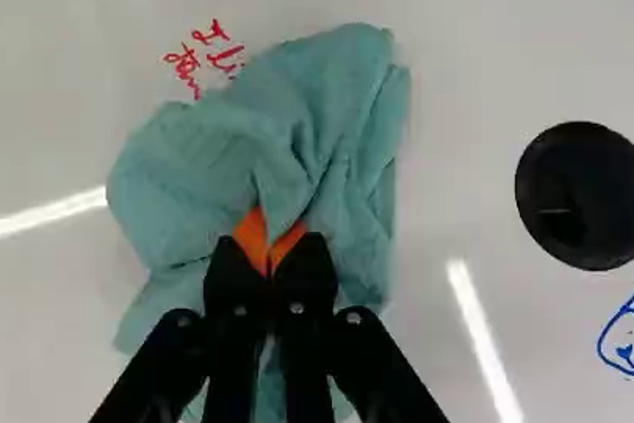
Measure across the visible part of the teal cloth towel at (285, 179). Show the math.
Actual span: about 16.2 cm
Edges: (111, 211), (393, 160)
Span in the image = sqrt((393 - 111)^2 + (211 - 160)^2) = 287 px
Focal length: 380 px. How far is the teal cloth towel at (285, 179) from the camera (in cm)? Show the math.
Distance from the camera = focal length * actual span / span in the image = 380 * 16.2 / 287 = 21.4 cm
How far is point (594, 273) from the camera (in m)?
0.220
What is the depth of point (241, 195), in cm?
20.1
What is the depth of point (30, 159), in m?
0.230
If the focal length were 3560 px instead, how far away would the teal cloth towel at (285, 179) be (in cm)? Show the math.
Distance from the camera = focal length * actual span / span in the image = 3560 * 16.2 / 287 = 200.9 cm
